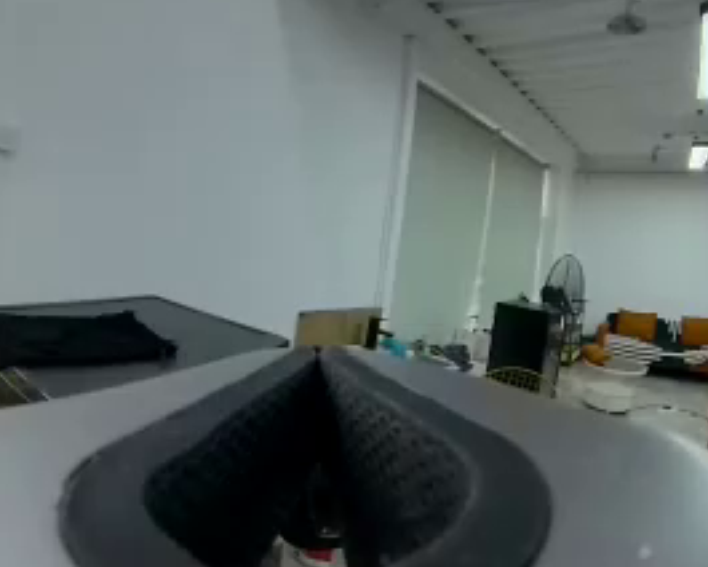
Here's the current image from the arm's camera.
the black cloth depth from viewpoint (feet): 2.3
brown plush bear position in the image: Not in frame.
